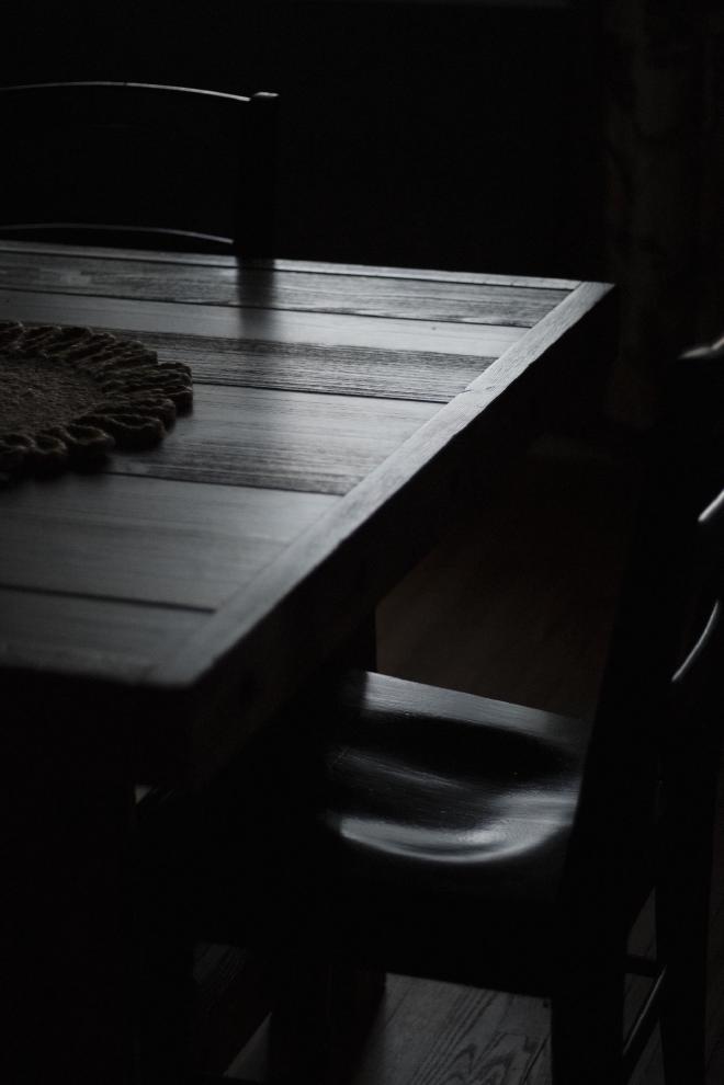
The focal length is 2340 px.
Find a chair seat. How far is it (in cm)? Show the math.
Location: (447, 827)
Endpoints: (429, 687), (468, 981)
Size in the image = √((468 − 429)² + (981 − 687)²) = 297 px
Physical size ≈ 36.0 cm
Distance from the camera = focal length × physical size ÷ size in the image = 2340 × 36.0 ÷ 297 = 283.6 cm
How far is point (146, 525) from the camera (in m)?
2.525
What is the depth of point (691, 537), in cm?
233.3
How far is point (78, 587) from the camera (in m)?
2.358
